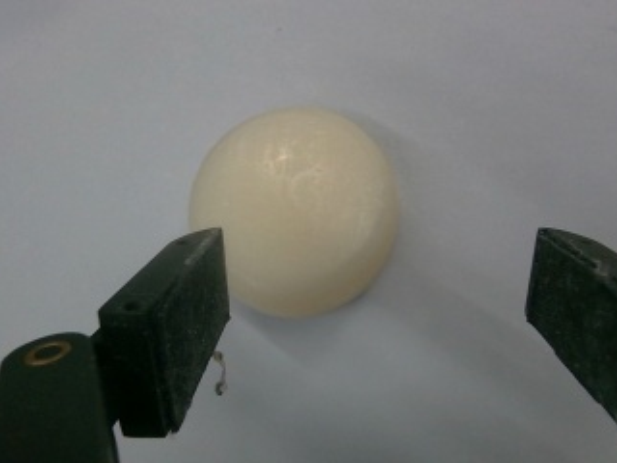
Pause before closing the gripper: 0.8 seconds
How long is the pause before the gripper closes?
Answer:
0.8 seconds
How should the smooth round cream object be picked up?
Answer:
Gently, by its sides, without squeezing hard
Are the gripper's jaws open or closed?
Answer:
The gripper's jaws are open.
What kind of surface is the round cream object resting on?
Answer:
A plain white surface
what depth is the point at (305, 247) at
Report lengths in centimeters. Tell me briefly.
Answer:
Close to 12 centimeters.
So how far away from us is the point at pixel (294, 209) in this picture? Report lengths in centimeters. Tell me briefly.
Answer:
Roughly 12 centimeters.
